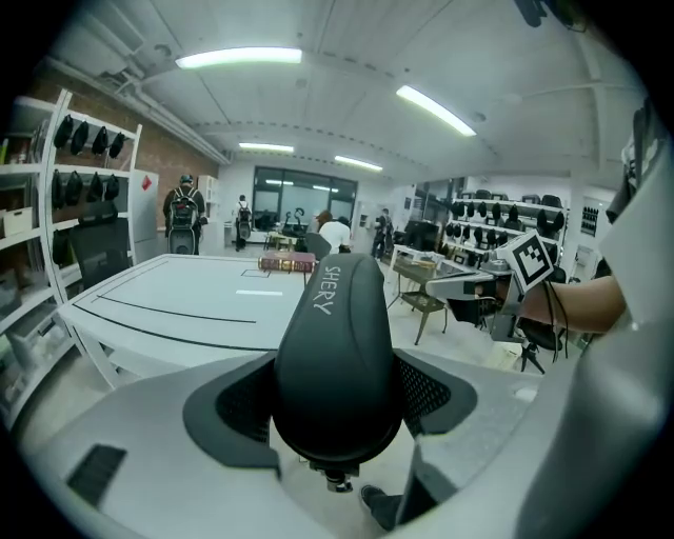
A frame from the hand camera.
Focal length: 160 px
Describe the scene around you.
You are in a bright indoor workspace with shelves of dark items along both sides and several people further back, near a dark window. A large table marked with black lines is in front of you to the left, with a thick reddish object at its far edge. On the right, an arm reaches in near a device carrying a black-and-white square marker.

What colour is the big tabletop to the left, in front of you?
White

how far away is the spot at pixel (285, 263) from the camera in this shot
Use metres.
0.58 metres

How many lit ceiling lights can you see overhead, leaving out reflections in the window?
Four

